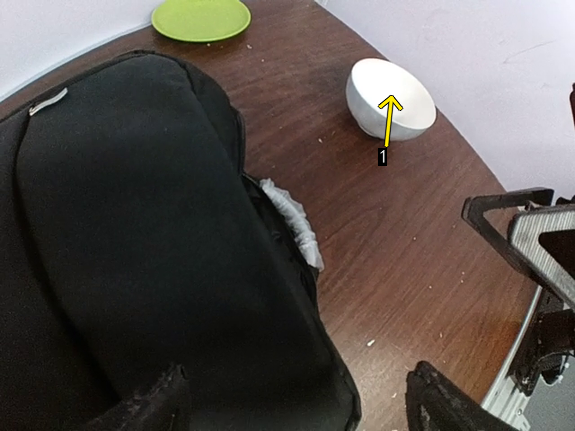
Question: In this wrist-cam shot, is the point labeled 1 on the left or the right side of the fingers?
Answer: right

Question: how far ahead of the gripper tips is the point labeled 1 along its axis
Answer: about 334mm

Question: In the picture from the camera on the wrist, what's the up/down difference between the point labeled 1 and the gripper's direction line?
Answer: up 91mm

